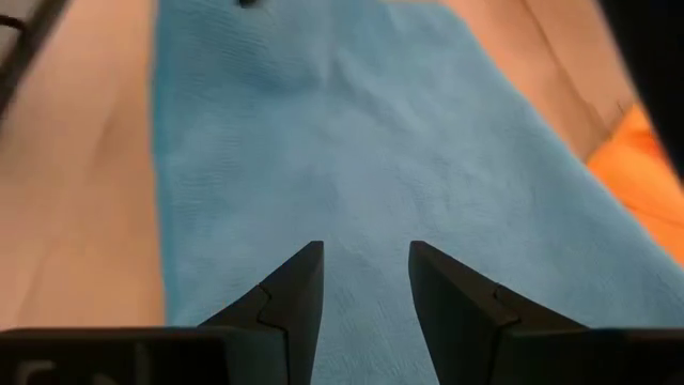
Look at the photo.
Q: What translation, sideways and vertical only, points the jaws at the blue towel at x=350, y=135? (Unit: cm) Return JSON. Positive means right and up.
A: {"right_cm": -0.6, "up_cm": 2.1}
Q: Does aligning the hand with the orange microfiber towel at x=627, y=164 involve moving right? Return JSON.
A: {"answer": true}
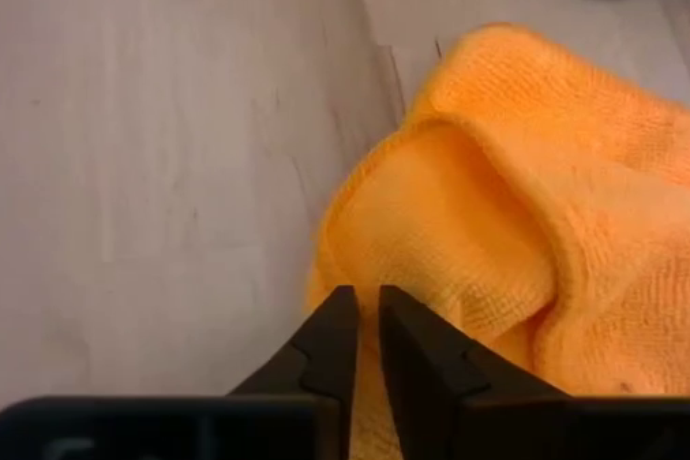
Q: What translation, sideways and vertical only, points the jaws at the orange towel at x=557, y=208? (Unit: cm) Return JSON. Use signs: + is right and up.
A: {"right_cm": 4.5, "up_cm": 2.2}
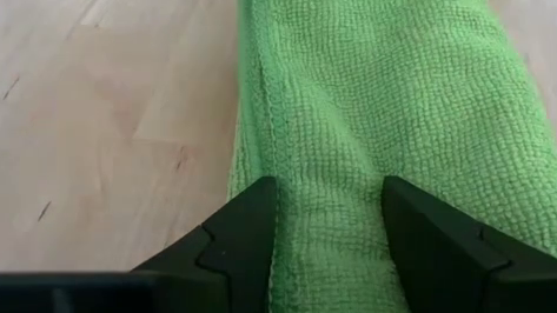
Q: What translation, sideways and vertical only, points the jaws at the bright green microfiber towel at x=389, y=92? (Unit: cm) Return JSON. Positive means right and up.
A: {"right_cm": 1.8, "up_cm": 2.3}
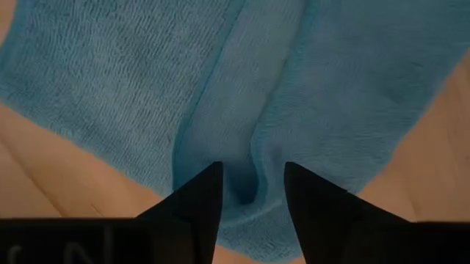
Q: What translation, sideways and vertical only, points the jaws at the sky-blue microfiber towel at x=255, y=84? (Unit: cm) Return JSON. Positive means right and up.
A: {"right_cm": 0.0, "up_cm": 3.7}
